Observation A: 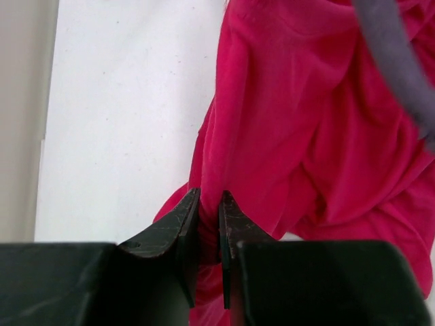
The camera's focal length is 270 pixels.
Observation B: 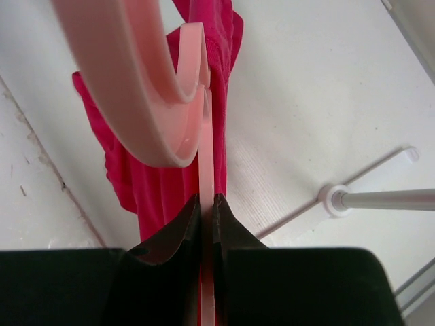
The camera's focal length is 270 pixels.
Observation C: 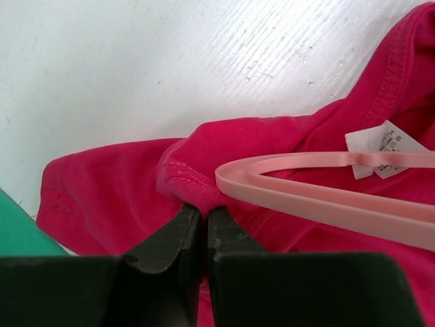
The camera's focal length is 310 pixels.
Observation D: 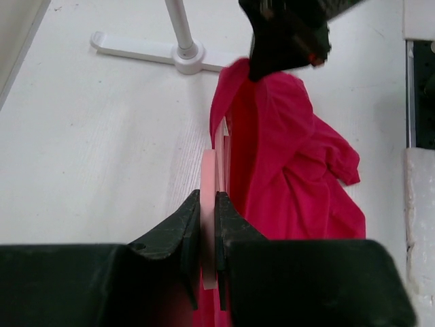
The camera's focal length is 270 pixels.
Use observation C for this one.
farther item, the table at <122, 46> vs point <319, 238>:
table at <122, 46>
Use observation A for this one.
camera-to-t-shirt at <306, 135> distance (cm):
26
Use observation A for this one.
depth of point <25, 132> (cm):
51
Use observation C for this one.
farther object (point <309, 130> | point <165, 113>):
point <165, 113>
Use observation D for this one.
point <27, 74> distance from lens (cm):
50
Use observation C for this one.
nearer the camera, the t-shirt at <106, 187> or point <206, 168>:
point <206, 168>
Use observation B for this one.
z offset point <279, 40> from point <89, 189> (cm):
8
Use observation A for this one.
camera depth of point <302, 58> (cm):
22
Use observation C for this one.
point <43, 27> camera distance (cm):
21
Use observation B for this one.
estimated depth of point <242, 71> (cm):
48
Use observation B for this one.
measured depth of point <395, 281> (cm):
49
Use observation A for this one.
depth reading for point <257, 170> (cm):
21
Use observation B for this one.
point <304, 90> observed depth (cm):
50
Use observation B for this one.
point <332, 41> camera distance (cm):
52
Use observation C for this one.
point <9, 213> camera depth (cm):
24
